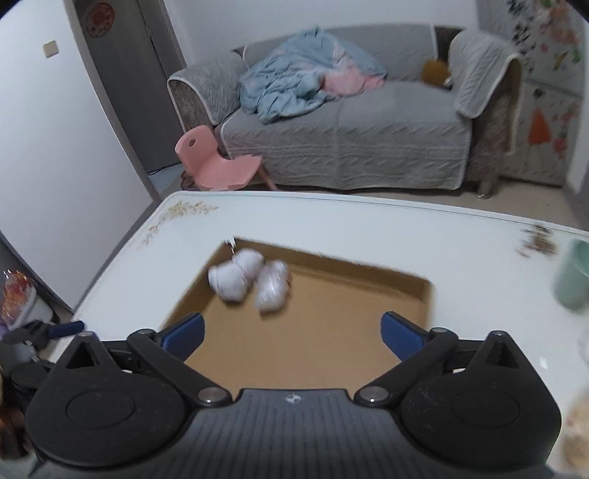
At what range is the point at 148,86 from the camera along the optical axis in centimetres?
160.2

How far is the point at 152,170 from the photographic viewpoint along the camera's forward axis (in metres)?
2.166

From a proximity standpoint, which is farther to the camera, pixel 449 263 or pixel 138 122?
pixel 138 122

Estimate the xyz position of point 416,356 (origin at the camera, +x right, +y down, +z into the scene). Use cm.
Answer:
(3.7, 3.2, 7.1)

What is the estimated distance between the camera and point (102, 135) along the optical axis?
110.8cm

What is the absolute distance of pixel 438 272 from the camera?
0.344 metres

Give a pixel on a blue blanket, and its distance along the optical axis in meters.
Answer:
[291,85], 1.094 meters

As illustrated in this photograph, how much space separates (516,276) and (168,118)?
2.321m

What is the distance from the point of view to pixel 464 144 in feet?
2.794

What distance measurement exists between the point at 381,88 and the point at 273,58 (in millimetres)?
602

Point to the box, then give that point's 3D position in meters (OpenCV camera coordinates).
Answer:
[320,332], at (0.034, 0.099, 0.322)

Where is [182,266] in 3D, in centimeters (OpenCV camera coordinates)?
(-20.3, 2.9, 47.3)

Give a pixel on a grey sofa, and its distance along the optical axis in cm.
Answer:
[346, 147], 107.9 cm

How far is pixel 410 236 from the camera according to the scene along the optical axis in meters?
0.398

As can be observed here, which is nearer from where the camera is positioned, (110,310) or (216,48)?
(110,310)

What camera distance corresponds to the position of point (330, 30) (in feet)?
3.762

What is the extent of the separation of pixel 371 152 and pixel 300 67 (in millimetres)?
567

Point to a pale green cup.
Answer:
(572,276)

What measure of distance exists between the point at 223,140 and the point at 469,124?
1142mm

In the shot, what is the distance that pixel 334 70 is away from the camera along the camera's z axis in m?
1.135

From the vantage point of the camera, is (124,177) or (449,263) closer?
(449,263)
